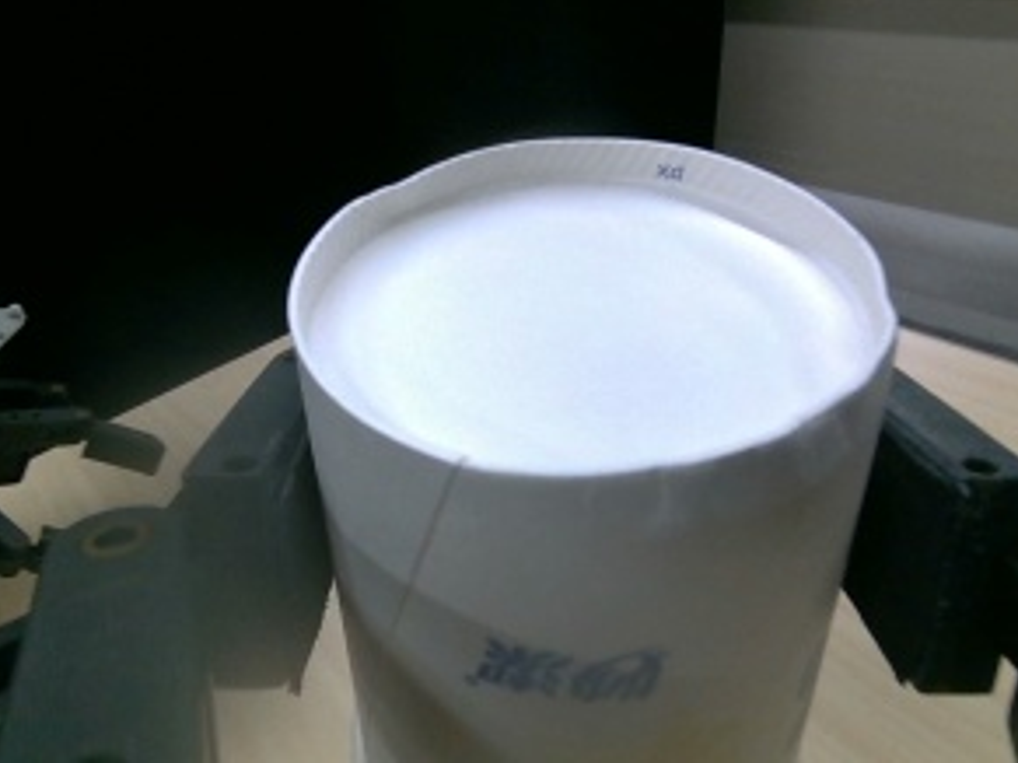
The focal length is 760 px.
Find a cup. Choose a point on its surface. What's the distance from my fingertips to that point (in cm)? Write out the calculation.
Where the fingertips would meet: at (562, 386), depth ≈ 11.2 cm
Cup: at (592, 316), depth ≈ 7.6 cm
Ahead = object depth - fingertip depth = 7.6 - 11.2 = -3.6 cm
Right of the fingertips ≈ 0.0 cm
Down from the fingertips ≈ -0.9 cm
Total distance = sqrt(ahead^2 + right^2 + down^2) = sqrt((-3.6)^2 + 0.0^2 + (-0.9)^2) = 3.7 cm
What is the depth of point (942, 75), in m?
1.441
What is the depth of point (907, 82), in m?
1.492
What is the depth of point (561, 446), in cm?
6.3
